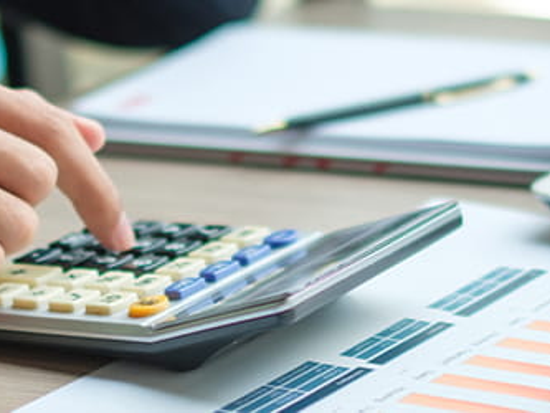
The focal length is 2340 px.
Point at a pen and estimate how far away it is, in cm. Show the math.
Pixel: (402, 101)
Endpoints: (253, 129), (531, 75)
Span in pixels = sqrt((531 - 253)**2 + (129 - 75)**2) = 283 px
Real span ~ 11.6 cm
Depth = focal length * real span / span in pixels = 2340 * 11.6 / 283 = 95.9 cm
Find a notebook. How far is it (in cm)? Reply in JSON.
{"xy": [384, 70], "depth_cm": 102.1}
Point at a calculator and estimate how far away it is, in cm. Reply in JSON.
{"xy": [180, 288], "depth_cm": 71.3}
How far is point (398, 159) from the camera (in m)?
0.898
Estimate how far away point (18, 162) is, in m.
0.742
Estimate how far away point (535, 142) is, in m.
0.881
